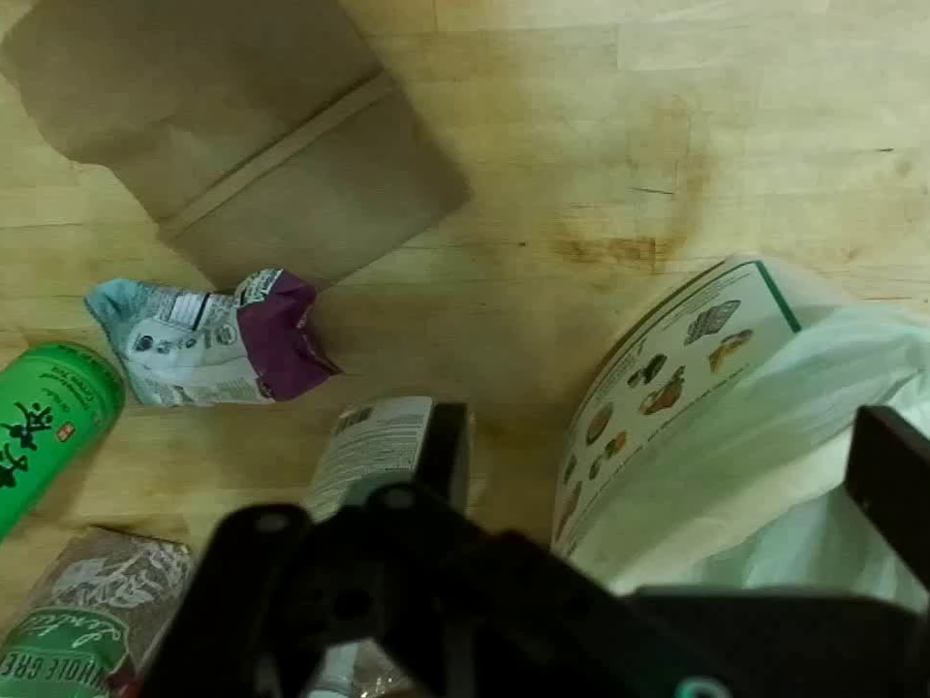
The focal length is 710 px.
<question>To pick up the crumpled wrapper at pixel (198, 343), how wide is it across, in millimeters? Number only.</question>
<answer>66</answer>
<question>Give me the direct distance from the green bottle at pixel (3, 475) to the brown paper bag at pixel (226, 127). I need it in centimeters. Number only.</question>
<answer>21.9</answer>
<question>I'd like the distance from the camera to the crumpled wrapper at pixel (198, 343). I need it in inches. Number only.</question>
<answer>15.5</answer>
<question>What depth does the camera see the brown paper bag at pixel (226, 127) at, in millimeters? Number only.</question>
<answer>383</answer>
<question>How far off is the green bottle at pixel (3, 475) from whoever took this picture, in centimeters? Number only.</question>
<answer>37.7</answer>
